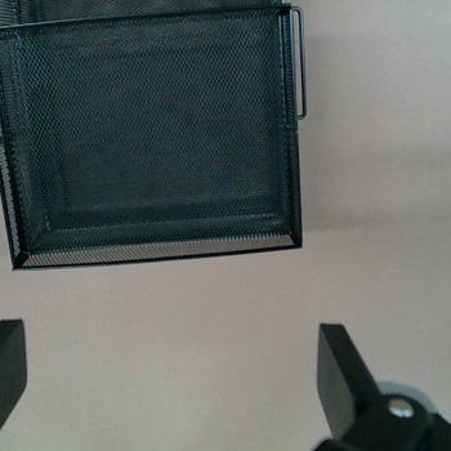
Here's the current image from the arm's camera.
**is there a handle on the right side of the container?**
yes, there is

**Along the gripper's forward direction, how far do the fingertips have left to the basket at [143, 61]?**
0.383 m

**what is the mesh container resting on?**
a pale, plain surface

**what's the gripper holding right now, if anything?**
nothing, it's empty

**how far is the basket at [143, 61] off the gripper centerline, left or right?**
0.055 m left

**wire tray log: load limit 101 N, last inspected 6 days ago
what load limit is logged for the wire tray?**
The wire tray's logged load limit is 101 N.

